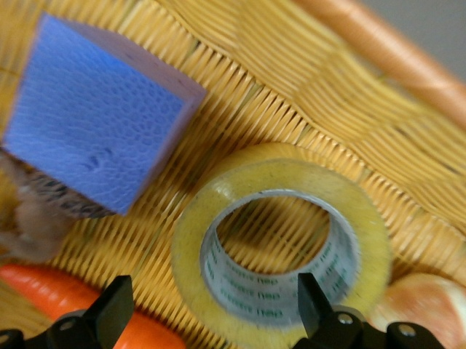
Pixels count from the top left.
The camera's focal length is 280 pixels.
> What is the two-direction offset between the gripper axis and the purple cube at (95, 116)? Reply in plain English.
4.2 centimeters to the left and 8.8 centimeters up, then it's aligned.
> From the jaws, how far left or right is the tape at (279, 251)? Tell me briefly.
About 4.0 centimeters to the right.
> If I want the jaws centered on the tape at (279, 251) vertically in the wrist view, how far up or down do I go? Tell me briefly.
Around 0.8 centimeters up, I think.
> Please estimate how far the tape at (279, 251) lies ahead of the gripper tips along its pointing axis. Tell me briefly.
Still 2.0 centimeters.
> Distance of the purple cube at (95, 116) from the lens? Answer in a sentence.
It's roughly 10.6 centimeters from the lens.
